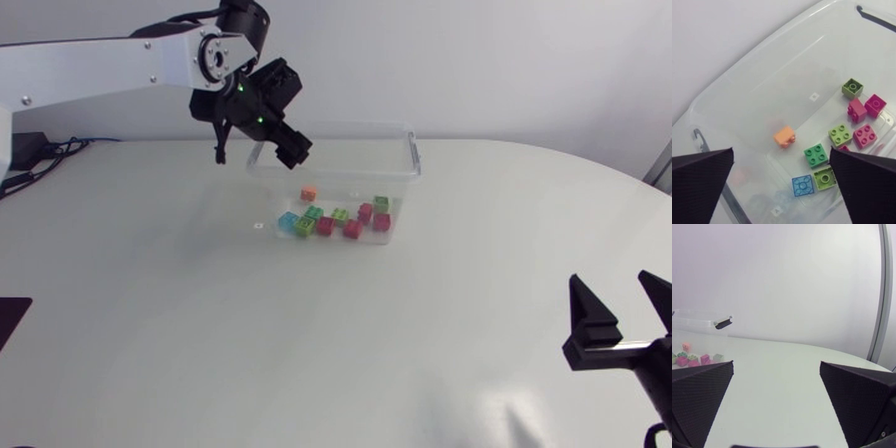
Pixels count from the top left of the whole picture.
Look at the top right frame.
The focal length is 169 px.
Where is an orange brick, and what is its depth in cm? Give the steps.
Location: (784, 136)
Endpoints: (777, 144), (793, 130)
Size in the image = √((793 - 777)² + (144 - 130)²) = 21 px
Physical size ≈ 3.5 cm
Distance from the camera = focal length × physical size / size in the image = 169 × 3.5 / 21 = 28.2 cm
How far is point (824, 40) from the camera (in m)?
0.230
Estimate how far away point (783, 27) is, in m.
0.516
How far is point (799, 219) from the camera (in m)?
0.235
